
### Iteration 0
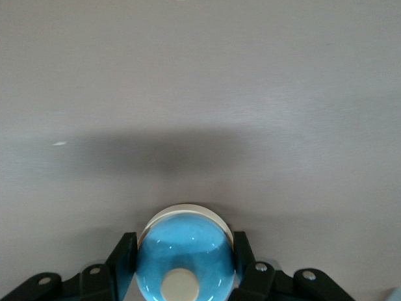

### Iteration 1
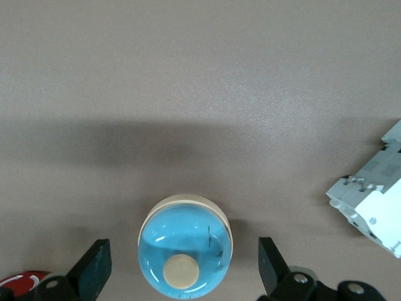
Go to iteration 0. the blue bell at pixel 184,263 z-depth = 12.7 cm

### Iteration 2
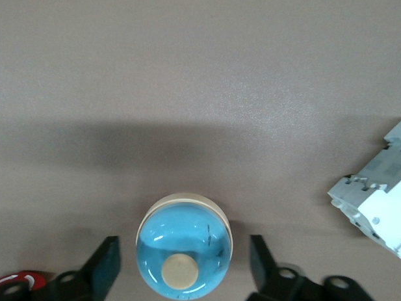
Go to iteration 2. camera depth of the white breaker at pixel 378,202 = 13.4 cm
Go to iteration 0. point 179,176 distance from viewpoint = 16.4 cm

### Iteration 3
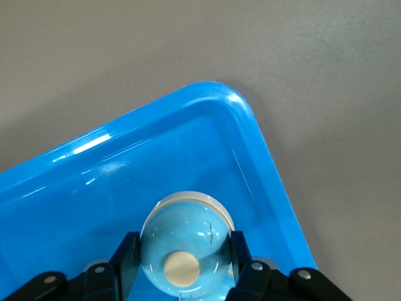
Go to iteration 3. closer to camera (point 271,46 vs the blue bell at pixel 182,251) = the blue bell at pixel 182,251
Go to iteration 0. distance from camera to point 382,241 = 15.8 cm
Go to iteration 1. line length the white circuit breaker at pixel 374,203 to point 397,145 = 4.6 cm
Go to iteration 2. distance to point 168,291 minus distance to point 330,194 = -2.2 cm
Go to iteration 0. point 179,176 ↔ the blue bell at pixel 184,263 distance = 5.5 cm
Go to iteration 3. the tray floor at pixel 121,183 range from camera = 22.7 cm
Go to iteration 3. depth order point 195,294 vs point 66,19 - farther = point 66,19
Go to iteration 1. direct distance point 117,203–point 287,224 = 11.9 cm
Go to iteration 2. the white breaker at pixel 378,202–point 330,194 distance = 3.2 cm
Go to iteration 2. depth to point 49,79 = 16.3 cm
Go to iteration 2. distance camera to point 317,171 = 16.6 cm
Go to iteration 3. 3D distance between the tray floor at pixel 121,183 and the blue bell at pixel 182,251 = 11.4 cm
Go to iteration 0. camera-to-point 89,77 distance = 16.5 cm
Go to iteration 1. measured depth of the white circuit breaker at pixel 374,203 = 13.6 cm
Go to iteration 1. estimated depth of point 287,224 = 17.3 cm
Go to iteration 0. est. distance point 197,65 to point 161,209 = 9.6 cm
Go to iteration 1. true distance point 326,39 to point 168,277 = 17.4 cm
